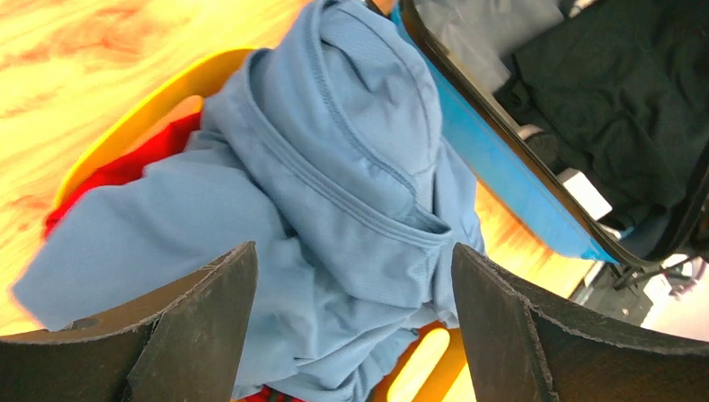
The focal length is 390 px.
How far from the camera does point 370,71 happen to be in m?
0.226

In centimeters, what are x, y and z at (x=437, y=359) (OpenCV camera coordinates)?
(7.3, 14.0, 34.2)

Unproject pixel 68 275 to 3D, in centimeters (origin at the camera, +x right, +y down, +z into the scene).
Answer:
(-14.3, 3.7, 19.3)

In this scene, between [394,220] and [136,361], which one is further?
[394,220]

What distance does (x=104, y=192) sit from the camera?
205 millimetres

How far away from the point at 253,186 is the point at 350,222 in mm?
60

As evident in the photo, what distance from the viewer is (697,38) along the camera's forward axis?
520 millimetres

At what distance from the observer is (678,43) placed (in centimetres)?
52.5

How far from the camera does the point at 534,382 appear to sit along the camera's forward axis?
0.080 meters

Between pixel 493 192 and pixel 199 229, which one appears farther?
pixel 493 192

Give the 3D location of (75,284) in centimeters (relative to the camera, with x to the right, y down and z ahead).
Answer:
(-13.9, 4.2, 19.2)

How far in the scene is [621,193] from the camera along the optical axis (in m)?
0.453

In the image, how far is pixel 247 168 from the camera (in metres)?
0.233

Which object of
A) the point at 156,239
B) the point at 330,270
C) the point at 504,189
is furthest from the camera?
the point at 504,189

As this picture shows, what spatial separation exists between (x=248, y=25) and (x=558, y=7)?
42.4 centimetres

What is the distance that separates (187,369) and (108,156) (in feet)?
0.753

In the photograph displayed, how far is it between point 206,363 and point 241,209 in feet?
0.425

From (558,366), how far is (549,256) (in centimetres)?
49.0

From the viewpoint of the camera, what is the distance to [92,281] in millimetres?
194

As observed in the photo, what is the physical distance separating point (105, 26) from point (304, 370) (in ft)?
1.180

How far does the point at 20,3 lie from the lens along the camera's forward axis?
0.344m

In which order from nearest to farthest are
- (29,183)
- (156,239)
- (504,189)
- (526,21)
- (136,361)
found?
(136,361) < (156,239) < (29,183) < (504,189) < (526,21)

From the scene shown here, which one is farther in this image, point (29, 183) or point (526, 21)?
point (526, 21)
